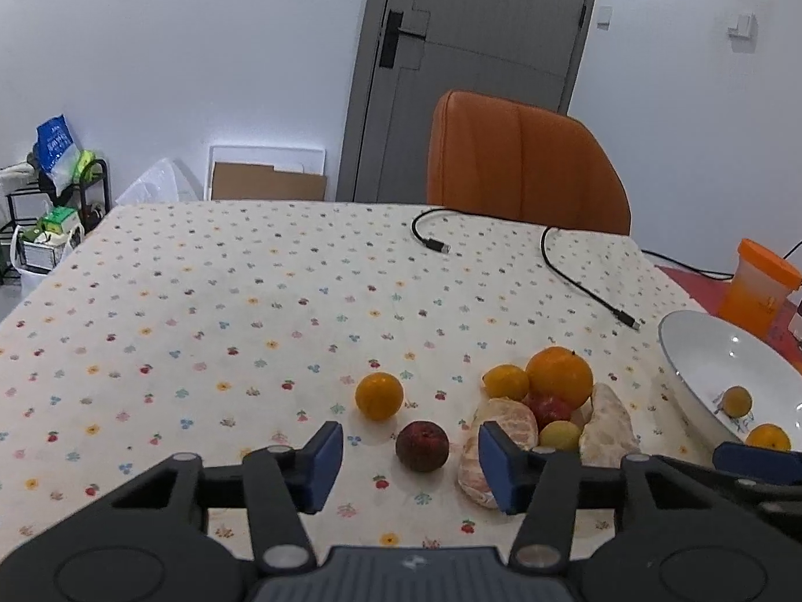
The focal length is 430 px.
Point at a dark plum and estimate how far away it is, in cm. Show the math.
Position in the image: (422, 446)
Edge pixels: (395, 447), (449, 447)
Apparent span = 449 - 395 = 54 px
Physical span ≈ 2.6 cm
Depth = focal length × physical span / apparent span = 430 × 2.6 / 54 = 20.7 cm
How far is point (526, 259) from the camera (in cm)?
44.5
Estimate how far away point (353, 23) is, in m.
1.272
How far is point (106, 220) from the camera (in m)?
0.375
